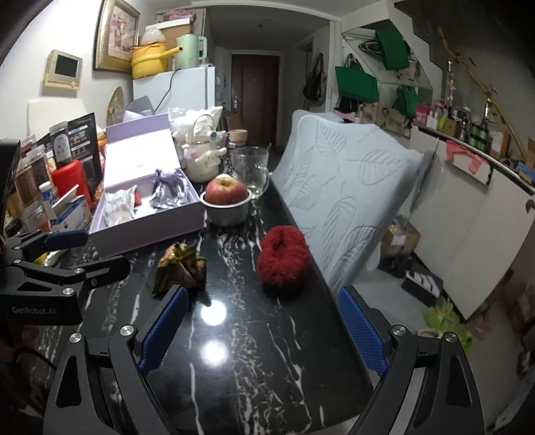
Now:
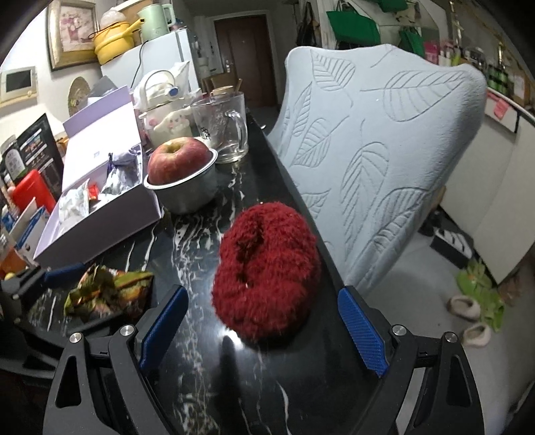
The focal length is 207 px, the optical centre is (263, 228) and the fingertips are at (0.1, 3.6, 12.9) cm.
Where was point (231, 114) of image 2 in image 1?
[260, 167]
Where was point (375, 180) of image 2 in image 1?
[346, 221]
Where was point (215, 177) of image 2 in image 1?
[247, 207]
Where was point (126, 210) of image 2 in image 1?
[183, 216]
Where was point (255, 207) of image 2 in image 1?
[278, 226]
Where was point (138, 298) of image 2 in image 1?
[202, 269]
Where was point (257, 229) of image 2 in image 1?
[281, 236]
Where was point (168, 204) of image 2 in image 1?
[214, 218]
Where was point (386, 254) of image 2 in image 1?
[350, 269]
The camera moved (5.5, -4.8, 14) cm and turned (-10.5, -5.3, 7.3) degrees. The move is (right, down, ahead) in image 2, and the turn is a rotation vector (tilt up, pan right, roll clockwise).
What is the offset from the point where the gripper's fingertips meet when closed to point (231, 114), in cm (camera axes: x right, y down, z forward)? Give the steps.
Match in image 1: (260, 167)
Lens distortion: too large to triangulate
Depth by eye ≈ 25.5 cm
Right of the camera ≈ -4.4 cm
Down from the camera ≈ -15.9 cm
From the fingertips = (right, down, depth) - fingertips = (-4.4, -15.9, 25.5) - (0.1, 3.6, 12.9) = (-4.5, -19.5, 12.6) cm
Would the fingertips close on that exact spot? no
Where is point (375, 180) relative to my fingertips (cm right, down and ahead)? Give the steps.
Match in image 1: (346, 221)
Lens distortion: too large to triangulate
Depth by eye ≈ 23.4 cm
Right of the camera ≈ 14.6 cm
Down from the camera ≈ -6.2 cm
From the fingertips = (right, down, depth) - fingertips = (14.6, -6.2, 23.4) - (0.1, 3.6, 12.9) = (14.5, -9.8, 10.5) cm
Would the fingertips close on that exact spot? no
